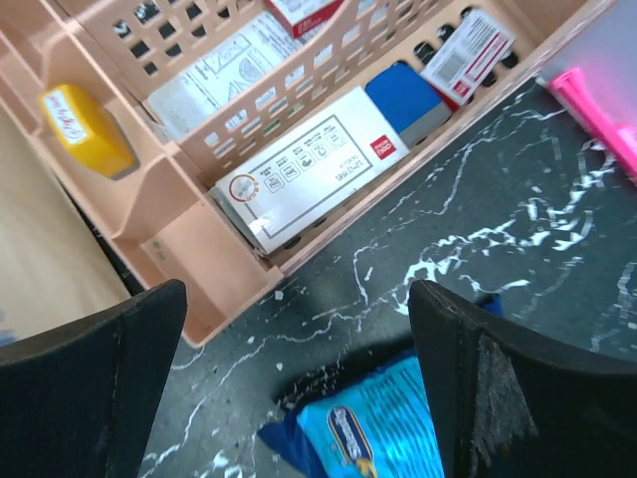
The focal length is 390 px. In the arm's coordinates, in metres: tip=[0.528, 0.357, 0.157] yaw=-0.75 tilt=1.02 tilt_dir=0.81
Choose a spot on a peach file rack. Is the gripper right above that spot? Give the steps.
Peach file rack: pixel (155, 214)
Going straight down, the gripper lands at: (299, 292)
Gap right in the picture ≈ -0.089 m
Gap up in the picture ≈ 0.047 m
Picture right, in the arm's axes = (cos(yaw), sin(yaw)) = (cos(-0.75), sin(-0.75)) = (0.732, -0.682)
Picture up, in the arm's axes = (-sin(yaw), cos(yaw)) = (0.682, 0.732)
Move = gap right × picture right + gap up × picture up = -0.089 × (0.732, -0.682) + 0.047 × (0.682, 0.732) = (-0.033, 0.095) m
Goal = tip + move = (0.528, 0.357) + (-0.033, 0.095) = (0.495, 0.452) m
Distance to move = √((-0.033)² + 0.095²) = 0.101 m
Lined up (within 0.02 m)? 0.101 ≥ 0.02, so no
